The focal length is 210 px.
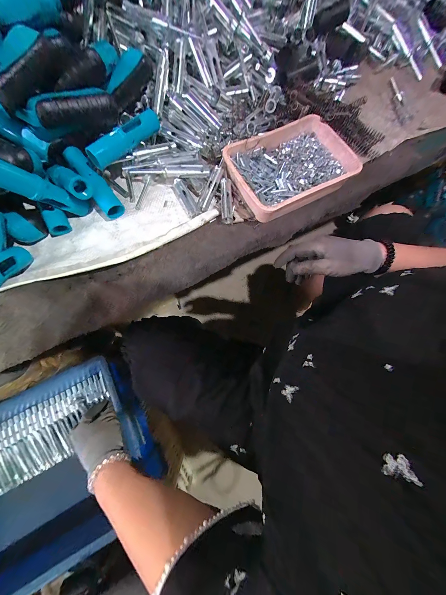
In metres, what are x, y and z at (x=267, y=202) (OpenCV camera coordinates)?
(0.072, -0.153, 0.336)

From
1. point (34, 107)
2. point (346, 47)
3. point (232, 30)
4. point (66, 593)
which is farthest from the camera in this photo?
point (346, 47)

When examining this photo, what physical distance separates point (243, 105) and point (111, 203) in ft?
0.99

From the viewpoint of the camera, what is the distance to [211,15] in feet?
1.22

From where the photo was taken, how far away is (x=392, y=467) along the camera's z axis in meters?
0.14

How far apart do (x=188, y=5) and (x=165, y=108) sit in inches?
6.34

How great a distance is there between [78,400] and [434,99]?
1023mm

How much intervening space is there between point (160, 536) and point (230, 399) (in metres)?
0.18

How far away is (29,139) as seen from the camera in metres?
0.29

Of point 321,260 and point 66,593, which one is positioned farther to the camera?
point 66,593

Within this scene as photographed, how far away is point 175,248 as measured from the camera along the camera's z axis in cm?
32.5

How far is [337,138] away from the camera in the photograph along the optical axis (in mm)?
353

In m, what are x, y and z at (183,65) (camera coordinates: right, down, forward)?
(-0.067, -0.394, 0.355)

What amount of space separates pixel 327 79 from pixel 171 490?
2.687 feet

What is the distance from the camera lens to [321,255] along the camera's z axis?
1.129 ft

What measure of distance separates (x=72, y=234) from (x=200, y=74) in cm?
35.0

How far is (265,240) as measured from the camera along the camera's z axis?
353mm

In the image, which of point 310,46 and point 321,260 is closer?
point 321,260

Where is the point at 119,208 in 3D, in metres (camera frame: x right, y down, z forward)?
(-0.159, -0.138, 0.322)

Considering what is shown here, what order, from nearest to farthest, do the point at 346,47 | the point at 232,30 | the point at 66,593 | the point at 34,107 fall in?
the point at 34,107 < the point at 232,30 < the point at 66,593 < the point at 346,47

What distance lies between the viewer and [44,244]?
1.049 feet

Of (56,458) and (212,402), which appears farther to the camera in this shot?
(56,458)

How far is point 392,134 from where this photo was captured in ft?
1.36
